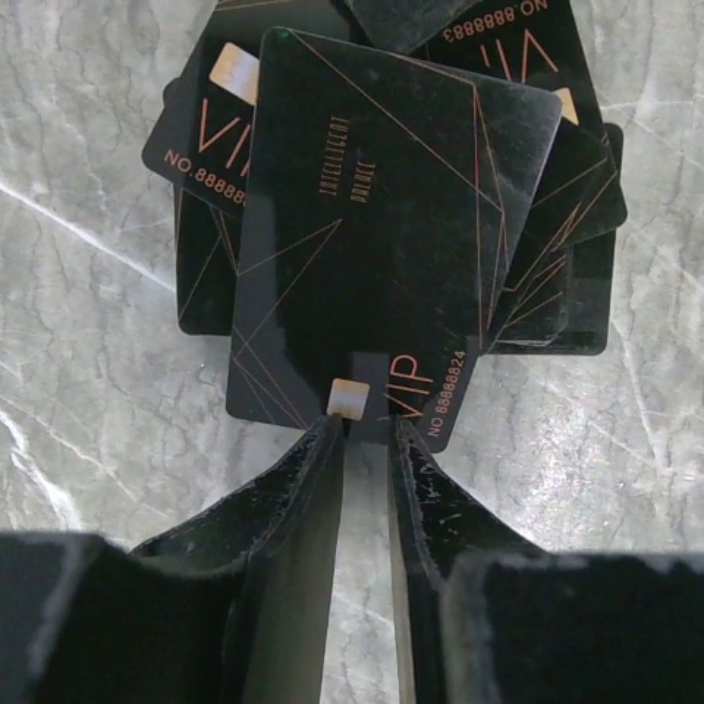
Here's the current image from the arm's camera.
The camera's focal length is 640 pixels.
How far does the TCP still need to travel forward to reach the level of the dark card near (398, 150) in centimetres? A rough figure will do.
roughly 4 centimeters
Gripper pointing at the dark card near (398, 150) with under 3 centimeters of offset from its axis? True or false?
false
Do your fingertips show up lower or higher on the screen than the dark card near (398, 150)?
lower
